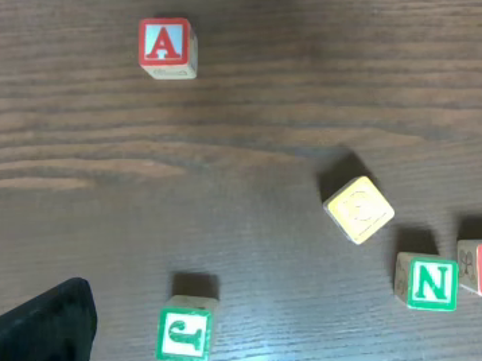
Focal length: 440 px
Operator: Operator question: how far should I jog the arm left/right and up/down to center on the green-lettered cube at x=185, y=333, in cm? Answer in a sentence.
Robot: Translate 6.4 cm left and 13.0 cm down.
Operator: Is the yellow-faced cube at x=358, y=209 right of the gripper or left of it? Tell me briefly.
Robot: Right, as far as I can tell.
Operator: Ignoring left-right and up-down, how far ahead of the fingers along the gripper's pointing direction is the green-lettered cube at x=185, y=333, in cm? Tell me briefly.
Robot: 10.5 cm ahead.
